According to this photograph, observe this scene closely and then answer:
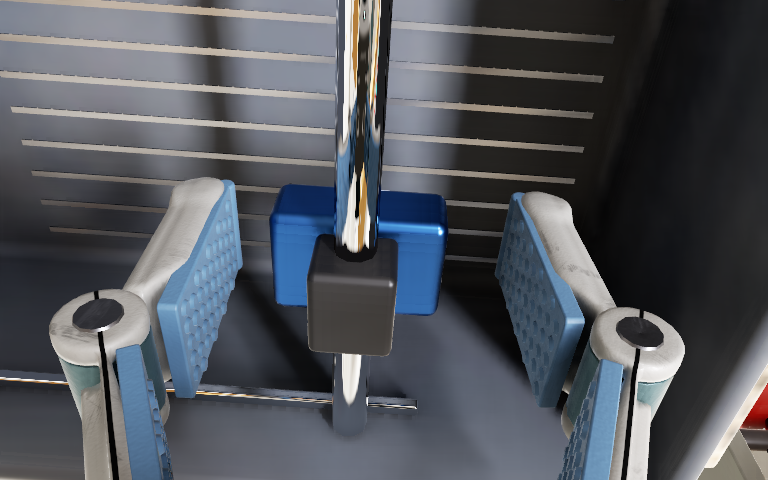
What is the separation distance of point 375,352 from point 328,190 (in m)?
0.043

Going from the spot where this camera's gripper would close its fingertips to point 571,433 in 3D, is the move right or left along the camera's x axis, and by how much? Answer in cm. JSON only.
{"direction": "right", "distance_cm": 3.5}

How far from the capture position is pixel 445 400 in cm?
18.4

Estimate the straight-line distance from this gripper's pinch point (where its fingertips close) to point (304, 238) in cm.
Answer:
1.9

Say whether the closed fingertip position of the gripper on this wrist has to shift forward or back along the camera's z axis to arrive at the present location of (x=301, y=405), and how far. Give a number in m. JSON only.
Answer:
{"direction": "forward", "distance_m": 0.041}

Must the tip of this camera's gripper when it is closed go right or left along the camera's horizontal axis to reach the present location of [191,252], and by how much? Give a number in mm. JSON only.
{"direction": "left", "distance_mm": 34}

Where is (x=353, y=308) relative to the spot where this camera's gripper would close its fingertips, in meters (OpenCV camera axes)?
(-0.004, 0.012, -0.003)

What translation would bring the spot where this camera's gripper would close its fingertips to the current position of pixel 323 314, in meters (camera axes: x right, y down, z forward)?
(-0.011, 0.014, -0.002)

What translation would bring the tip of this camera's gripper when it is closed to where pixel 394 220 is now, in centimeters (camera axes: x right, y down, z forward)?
(0.5, -0.8, 0.7)

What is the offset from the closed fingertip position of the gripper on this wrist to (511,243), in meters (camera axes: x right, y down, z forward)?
(0.032, -0.002, 0.001)

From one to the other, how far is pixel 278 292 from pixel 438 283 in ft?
0.137

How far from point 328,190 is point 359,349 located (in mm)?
41

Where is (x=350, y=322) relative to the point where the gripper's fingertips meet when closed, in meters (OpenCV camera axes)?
(-0.005, 0.016, -0.001)

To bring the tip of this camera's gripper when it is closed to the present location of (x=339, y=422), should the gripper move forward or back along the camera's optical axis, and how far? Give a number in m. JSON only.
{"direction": "forward", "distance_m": 0.031}

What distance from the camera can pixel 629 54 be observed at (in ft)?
0.588

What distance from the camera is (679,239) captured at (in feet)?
0.501

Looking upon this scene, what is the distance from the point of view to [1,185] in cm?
21.6

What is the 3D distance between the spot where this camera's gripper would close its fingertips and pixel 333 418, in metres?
0.059

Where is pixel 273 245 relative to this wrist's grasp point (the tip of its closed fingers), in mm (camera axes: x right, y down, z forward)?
(-25, -2, 11)

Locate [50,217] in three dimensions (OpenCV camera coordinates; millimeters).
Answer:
(-125, -8, 223)
